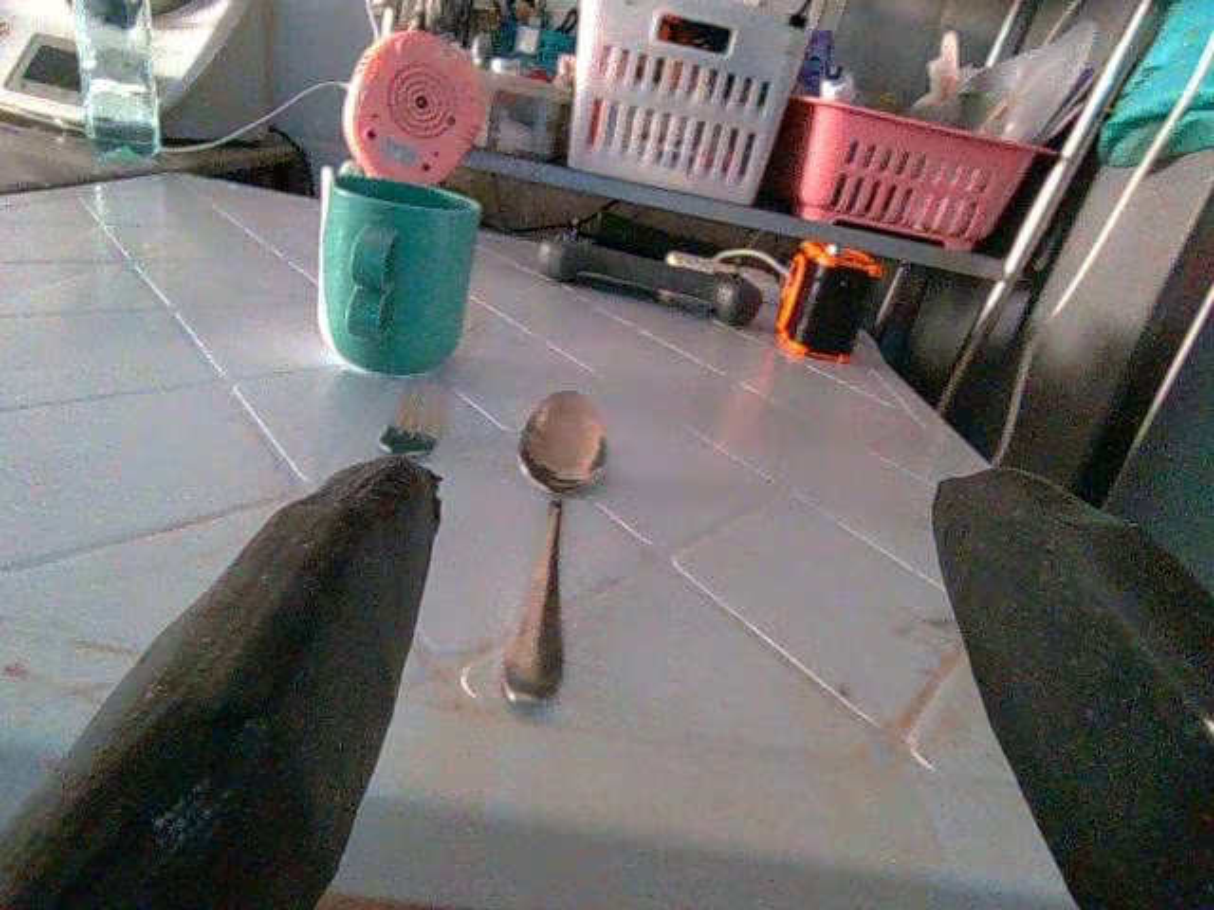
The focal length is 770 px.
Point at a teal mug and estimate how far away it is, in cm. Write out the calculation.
Position in the image: (399, 241)
Endpoints: (321, 267), (467, 288)
Size in pixels = sqrt((467 - 321)^2 + (288 - 267)^2) = 148 px
Real size: about 7.5 cm
Depth = focal length * real size / size in pixels = 770 * 7.5 / 148 = 39.0 cm
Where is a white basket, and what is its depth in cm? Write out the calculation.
Position in the image: (672, 114)
Endpoints: (577, 69), (781, 111)
Size in pixels = sqrt((781 - 577)^2 + (111 - 69)^2) = 208 px
Real size: about 22.1 cm
Depth = focal length * real size / size in pixels = 770 * 22.1 / 208 = 81.8 cm
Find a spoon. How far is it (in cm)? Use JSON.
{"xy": [562, 446], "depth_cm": 35.9}
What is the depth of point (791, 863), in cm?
19.7
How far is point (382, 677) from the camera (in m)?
0.082
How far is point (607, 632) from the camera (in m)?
0.263
